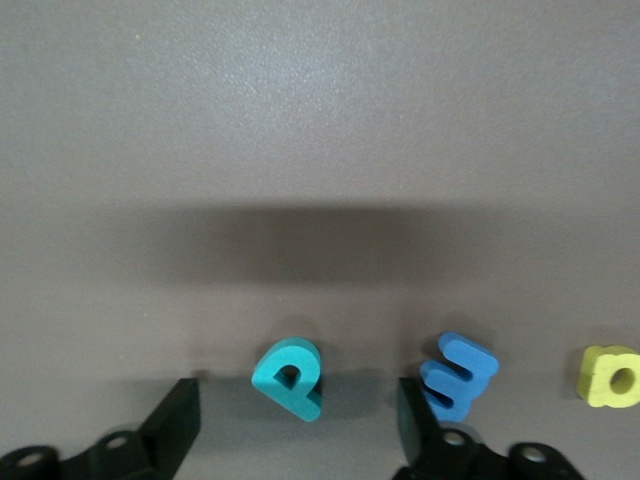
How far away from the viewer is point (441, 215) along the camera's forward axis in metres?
0.141

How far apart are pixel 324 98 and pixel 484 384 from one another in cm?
12.2

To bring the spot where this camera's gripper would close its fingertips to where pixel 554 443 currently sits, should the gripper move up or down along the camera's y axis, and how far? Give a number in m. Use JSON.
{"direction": "down", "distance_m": 0.023}

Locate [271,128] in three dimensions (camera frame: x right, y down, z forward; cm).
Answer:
(-1.8, -4.0, 13.2)

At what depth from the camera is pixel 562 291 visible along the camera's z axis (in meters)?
0.149

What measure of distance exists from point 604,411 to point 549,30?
15.3cm

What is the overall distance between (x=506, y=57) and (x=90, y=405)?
201 millimetres

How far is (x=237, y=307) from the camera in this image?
0.478 feet

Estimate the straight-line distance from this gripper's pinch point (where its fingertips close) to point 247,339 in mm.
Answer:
36

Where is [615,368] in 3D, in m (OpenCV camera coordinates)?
(0.115, 0.049, 0.150)

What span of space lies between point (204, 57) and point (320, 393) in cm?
13.0

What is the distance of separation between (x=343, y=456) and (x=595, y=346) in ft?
0.368

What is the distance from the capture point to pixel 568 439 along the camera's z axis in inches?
6.48

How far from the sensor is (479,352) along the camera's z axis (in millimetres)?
147

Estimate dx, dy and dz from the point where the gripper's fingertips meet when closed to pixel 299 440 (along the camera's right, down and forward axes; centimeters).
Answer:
(0.1, 1.9, -0.5)

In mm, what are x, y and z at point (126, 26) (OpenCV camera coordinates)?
(-63, -70, 124)

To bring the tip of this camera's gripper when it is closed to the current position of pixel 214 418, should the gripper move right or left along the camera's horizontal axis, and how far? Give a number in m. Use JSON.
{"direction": "left", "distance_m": 0.033}

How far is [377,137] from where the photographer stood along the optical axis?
134 mm

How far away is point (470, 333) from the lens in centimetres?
15.2

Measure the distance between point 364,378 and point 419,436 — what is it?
0.133 ft

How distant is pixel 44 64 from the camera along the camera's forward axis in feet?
0.411

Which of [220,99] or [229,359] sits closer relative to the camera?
[220,99]

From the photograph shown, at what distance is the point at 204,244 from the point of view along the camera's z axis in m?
0.140
